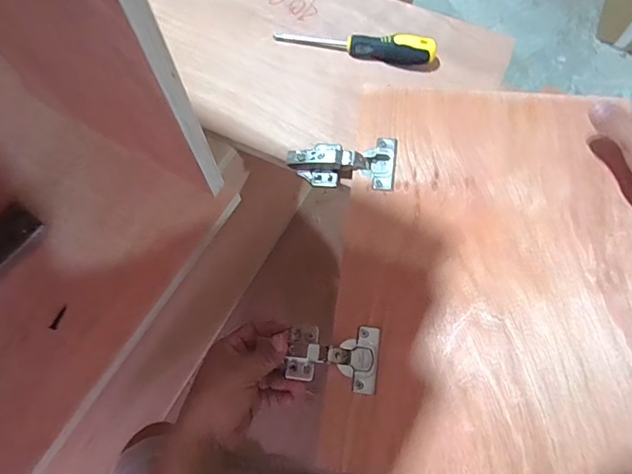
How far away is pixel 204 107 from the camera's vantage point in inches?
20.38

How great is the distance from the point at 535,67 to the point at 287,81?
1003 mm

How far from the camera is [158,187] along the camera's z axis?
1.589ft

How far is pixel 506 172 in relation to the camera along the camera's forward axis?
1.505ft

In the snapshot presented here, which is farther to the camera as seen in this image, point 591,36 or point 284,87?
point 591,36

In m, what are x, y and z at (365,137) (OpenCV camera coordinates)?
(0.056, -0.113, 0.491)

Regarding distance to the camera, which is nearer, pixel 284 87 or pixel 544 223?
pixel 544 223

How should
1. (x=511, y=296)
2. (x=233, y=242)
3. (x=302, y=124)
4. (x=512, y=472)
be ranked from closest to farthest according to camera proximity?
(x=512, y=472)
(x=511, y=296)
(x=302, y=124)
(x=233, y=242)

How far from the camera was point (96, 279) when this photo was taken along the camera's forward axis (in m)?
0.454

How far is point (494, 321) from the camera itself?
0.417 m

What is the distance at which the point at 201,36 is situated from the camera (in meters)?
0.565

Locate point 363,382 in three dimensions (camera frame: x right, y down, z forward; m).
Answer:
(0.045, 0.137, 0.408)

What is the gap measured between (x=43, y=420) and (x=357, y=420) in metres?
0.297

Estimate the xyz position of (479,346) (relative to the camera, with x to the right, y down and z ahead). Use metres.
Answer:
(0.155, 0.104, 0.411)

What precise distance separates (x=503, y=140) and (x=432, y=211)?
4.46 inches

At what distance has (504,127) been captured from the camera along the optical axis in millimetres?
473

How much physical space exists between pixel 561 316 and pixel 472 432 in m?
0.138

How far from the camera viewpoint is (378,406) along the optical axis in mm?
400

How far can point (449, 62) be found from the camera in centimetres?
56.4

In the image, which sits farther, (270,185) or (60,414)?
(270,185)

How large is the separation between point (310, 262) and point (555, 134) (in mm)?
589

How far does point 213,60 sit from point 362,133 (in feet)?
0.725

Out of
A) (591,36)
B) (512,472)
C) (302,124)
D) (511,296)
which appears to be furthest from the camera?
(591,36)
